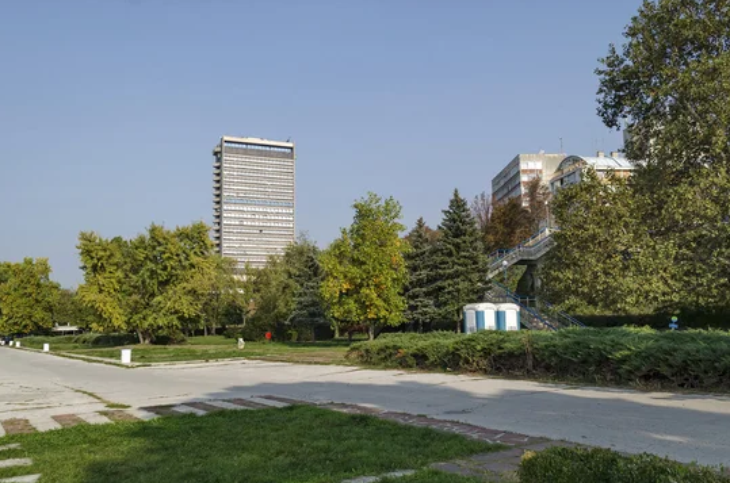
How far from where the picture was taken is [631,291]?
2280 centimetres

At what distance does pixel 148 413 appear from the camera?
11.3 m

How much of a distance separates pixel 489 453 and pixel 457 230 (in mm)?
33537

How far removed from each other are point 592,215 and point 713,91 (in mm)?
6623

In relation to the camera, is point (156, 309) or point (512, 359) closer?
point (512, 359)

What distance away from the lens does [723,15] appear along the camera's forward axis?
25.2m

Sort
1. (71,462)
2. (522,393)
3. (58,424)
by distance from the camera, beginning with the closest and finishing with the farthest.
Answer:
(71,462) → (58,424) → (522,393)

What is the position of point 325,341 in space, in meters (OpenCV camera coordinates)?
(-3.22, 8.25, 49.21)

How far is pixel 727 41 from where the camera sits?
84.8 feet

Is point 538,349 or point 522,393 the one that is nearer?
point 522,393

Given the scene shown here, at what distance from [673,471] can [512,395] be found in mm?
9106

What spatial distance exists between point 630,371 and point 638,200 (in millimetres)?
14764

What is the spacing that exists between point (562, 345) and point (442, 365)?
467 centimetres

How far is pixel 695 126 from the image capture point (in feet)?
80.4

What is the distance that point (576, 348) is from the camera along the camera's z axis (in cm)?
1387

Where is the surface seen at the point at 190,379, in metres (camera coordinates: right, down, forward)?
(-5.75, 4.55, 19.79)

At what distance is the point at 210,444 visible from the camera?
7.68 metres

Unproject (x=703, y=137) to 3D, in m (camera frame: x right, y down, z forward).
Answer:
(13.61, -4.19, 23.72)

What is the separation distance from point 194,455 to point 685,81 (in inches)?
930

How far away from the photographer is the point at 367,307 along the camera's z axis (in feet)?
110

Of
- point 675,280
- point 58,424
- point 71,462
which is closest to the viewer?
point 71,462

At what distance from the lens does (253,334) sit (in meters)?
55.1

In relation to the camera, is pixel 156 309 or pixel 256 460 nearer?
pixel 256 460
